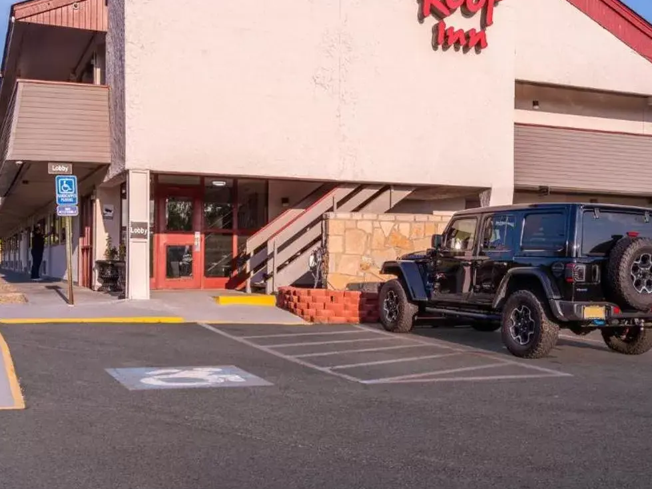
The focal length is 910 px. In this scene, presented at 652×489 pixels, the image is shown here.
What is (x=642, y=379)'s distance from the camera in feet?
32.4

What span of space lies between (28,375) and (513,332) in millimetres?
5974

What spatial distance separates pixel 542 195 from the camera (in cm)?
2600

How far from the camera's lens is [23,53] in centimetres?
2414

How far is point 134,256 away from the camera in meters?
18.5

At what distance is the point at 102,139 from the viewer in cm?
1950

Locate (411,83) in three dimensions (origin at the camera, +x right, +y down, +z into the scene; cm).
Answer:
(195, -363, 2057)

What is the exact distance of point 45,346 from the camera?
39.6 ft

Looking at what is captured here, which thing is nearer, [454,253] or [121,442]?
[121,442]

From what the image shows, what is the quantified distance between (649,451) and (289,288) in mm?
11711

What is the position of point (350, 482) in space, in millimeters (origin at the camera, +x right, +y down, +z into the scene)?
(153, 1459, 5537)

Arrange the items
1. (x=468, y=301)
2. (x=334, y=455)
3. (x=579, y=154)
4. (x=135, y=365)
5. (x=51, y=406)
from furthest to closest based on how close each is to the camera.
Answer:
1. (x=579, y=154)
2. (x=468, y=301)
3. (x=135, y=365)
4. (x=51, y=406)
5. (x=334, y=455)

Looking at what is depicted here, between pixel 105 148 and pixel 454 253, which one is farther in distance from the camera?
pixel 105 148

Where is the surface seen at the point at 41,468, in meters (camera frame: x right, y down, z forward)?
(-1.81, 1.43, 5.86)

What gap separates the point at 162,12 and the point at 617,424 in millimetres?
13553

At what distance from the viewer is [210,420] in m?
7.39

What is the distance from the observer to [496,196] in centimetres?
2170

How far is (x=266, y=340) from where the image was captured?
44.0ft

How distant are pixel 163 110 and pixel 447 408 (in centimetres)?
1168

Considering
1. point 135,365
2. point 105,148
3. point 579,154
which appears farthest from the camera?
point 579,154

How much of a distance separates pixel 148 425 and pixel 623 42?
2138cm

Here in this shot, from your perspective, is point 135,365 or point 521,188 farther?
point 521,188

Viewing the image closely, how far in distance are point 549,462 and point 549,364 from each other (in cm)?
525
